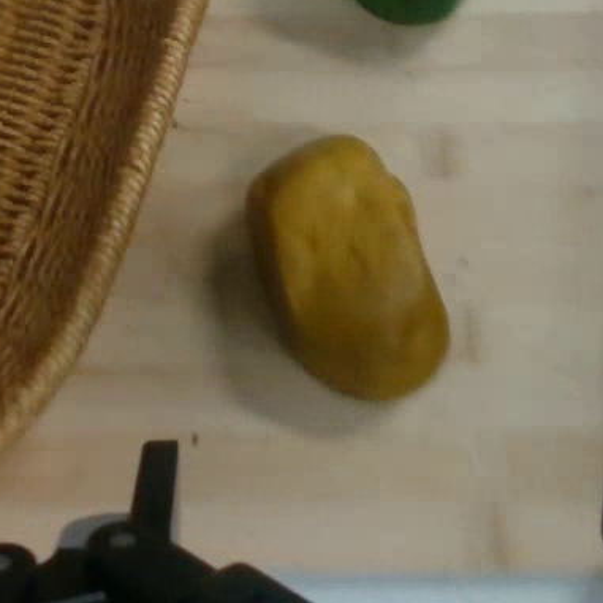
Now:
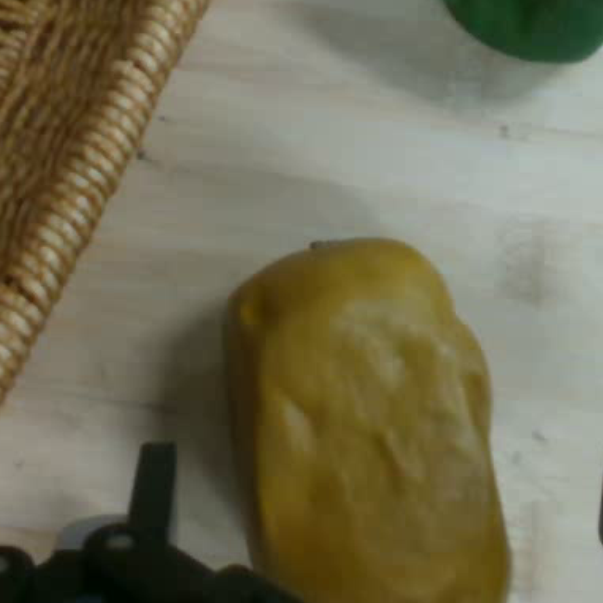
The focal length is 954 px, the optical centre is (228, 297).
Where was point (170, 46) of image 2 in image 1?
[190, 28]
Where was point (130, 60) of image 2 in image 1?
[169, 37]
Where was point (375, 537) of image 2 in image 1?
[357, 298]
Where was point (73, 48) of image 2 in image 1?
[122, 62]
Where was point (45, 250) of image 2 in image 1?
[141, 146]
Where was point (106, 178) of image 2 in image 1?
[168, 102]
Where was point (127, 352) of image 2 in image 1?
[186, 247]
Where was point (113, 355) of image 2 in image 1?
[178, 250]
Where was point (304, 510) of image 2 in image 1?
[313, 293]
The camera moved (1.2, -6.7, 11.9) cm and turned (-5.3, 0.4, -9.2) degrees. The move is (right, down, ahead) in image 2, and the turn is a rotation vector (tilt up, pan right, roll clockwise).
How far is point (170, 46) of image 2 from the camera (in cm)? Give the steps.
Same point in image 1: (190, 28)
Lens distortion: small
Corrected for the turn = (190, 28) rotated by (5.3, -0.4, 9.2) degrees = (234, -73)
Parallax in y = -73 - 46 = -119 px
Pixels from centre = -73 - 297 = -370 px
Depth = (focal length · move down - pixels from centre · move ahead) / parallax = (954 · (-6.7) - (-370) · 11.9) / (-119) = (-6391.8 - (-4403)) / (-119) = -1988.8 / (-119) = 16.7 cm
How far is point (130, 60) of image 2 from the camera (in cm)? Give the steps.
Same point in image 1: (169, 37)
Lens distortion: small
Corrected for the turn = (169, 37) rotated by (5.3, -0.4, 9.2) degrees = (211, -67)
Parallax in y = -67 - 60 = -127 px
Pixels from centre = -67 - 297 = -364 px
Depth = (focal length · move down - pixels from centre · move ahead) / parallax = (954 · (-6.7) - (-364) · 11.9) / (-127) = (-6391.8 - (-4331.6)) / (-127) = -2060.2 / (-127) = 16.2 cm
